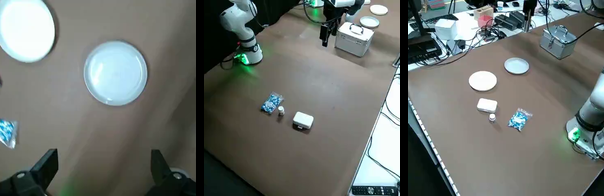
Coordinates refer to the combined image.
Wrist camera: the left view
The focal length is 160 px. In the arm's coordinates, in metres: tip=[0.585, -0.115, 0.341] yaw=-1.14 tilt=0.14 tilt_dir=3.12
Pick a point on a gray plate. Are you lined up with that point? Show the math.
Gray plate: pixel (114, 72)
Spot straight below the gripper: (120, 88)
Offset right in the image ~ -0.015 m
Offset up in the image ~ 0.048 m
Image right, in the arm's axes = (cos(yaw), sin(yaw)) = (cos(-1.14), sin(-1.14)) = (0.418, -0.909)
Image up, in the arm's axes = (-sin(yaw), cos(yaw)) = (0.909, 0.418)
Move = offset right * image right + offset up * image up = -0.015 * (0.418, -0.909) + 0.048 * (0.909, 0.418) = (0.037, 0.034) m
New position = tip + move = (0.585, -0.115) + (0.037, 0.034) = (0.622, -0.081) m
Length of the move = sqrt(0.037**2 + 0.034**2) = 0.050 m
Lined up (within 0.02 m)? 0.050 >= 0.02, so no
